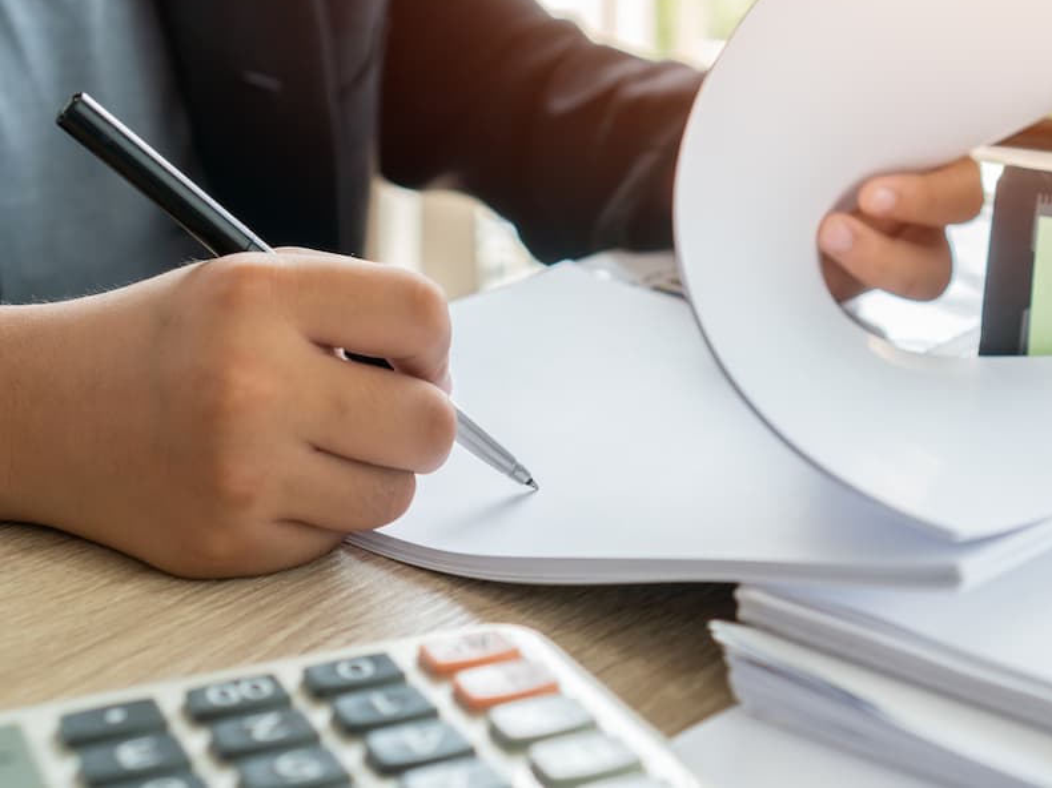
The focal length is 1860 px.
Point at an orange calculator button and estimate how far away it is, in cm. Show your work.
Position in the image: (502, 683)
Endpoints: (453, 691), (554, 676)
Span in the image = sqrt((554 - 453)^2 + (691 - 676)^2) = 102 px
True span ≈ 1.7 cm
Depth = focal length * true span / span in the image = 1860 * 1.7 / 102 = 31.0 cm
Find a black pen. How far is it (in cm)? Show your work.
Position in the image: (220, 229)
Endpoints: (68, 105), (535, 489)
Span in the image = sqrt((535 - 68)^2 + (489 - 105)^2) = 605 px
True span ≈ 11.8 cm
Depth = focal length * true span / span in the image = 1860 * 11.8 / 605 = 36.3 cm
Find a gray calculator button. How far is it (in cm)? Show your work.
Position in the image: (112, 722)
Endpoints: (60, 731), (161, 714)
Span in the image = sqrt((161 - 60)^2 + (731 - 714)^2) = 102 px
True span ≈ 1.6 cm
Depth = focal length * true span / span in the image = 1860 * 1.6 / 102 = 29.2 cm
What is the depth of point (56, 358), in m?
0.37
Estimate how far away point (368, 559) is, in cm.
36.3
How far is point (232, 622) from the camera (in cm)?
33.7
